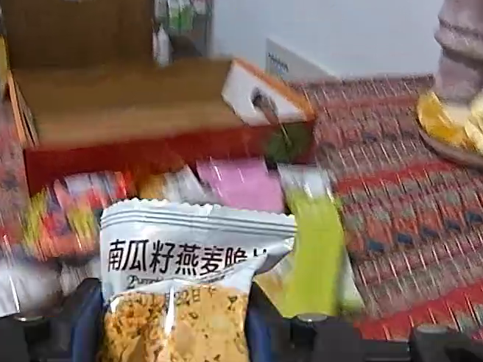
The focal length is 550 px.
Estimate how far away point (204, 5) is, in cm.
225.3
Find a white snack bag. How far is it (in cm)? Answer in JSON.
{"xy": [149, 240], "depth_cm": 13.3}
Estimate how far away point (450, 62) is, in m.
0.856
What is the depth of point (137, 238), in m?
0.133
